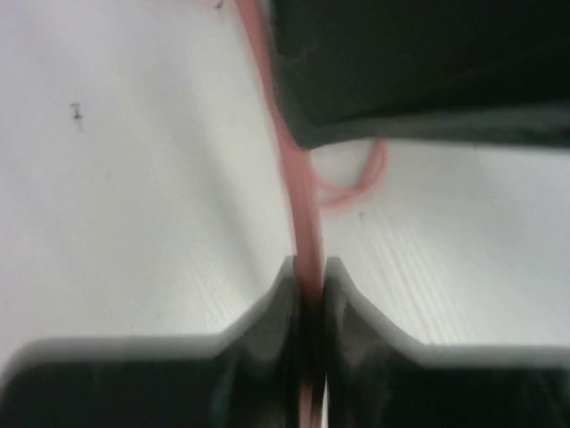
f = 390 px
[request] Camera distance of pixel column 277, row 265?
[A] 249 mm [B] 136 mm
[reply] [A]
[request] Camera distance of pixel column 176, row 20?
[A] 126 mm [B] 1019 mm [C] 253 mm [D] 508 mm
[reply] [C]
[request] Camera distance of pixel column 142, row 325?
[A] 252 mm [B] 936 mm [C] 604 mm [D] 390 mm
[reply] [A]
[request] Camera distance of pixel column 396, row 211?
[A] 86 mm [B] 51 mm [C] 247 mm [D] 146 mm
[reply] [C]
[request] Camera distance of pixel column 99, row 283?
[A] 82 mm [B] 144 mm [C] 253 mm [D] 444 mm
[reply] [C]
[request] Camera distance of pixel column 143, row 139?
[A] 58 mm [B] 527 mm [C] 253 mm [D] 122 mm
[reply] [C]
